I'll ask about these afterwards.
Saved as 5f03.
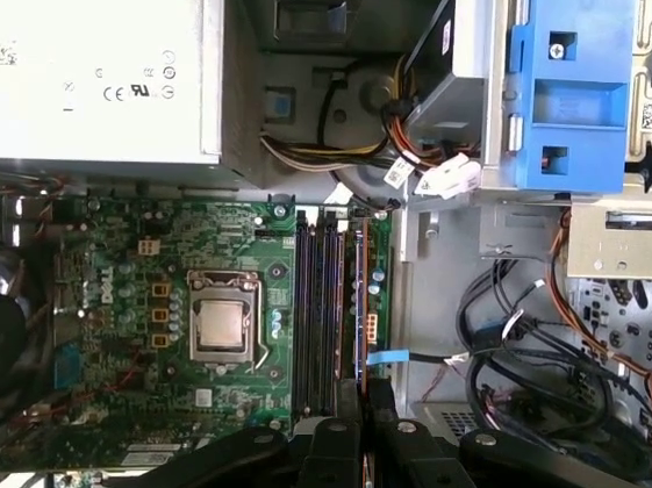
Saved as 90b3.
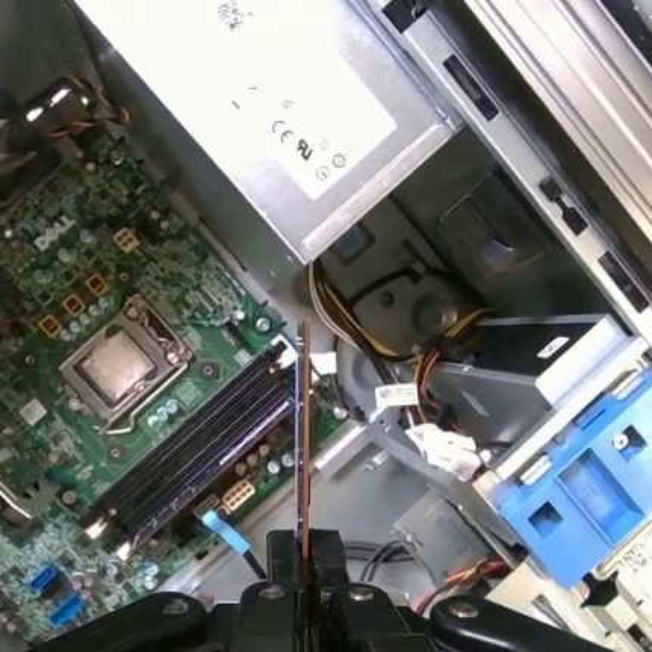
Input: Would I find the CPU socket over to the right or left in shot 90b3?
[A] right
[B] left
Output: B
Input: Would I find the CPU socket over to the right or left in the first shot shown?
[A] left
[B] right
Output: A
